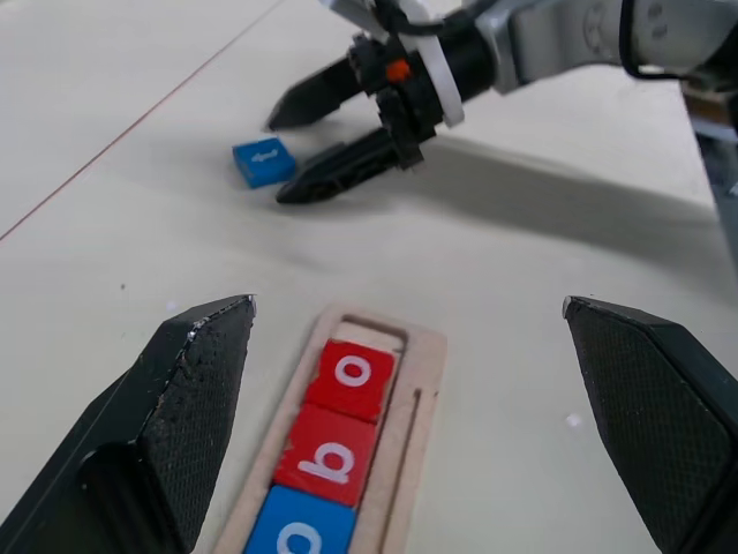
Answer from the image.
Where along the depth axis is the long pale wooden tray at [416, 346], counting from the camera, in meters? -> Looks like 0.200 meters.
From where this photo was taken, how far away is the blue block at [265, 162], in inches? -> Depth: 10.4 inches.
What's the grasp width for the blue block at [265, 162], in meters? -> 0.030 meters
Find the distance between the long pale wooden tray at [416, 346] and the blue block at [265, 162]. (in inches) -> Around 5.6 inches.
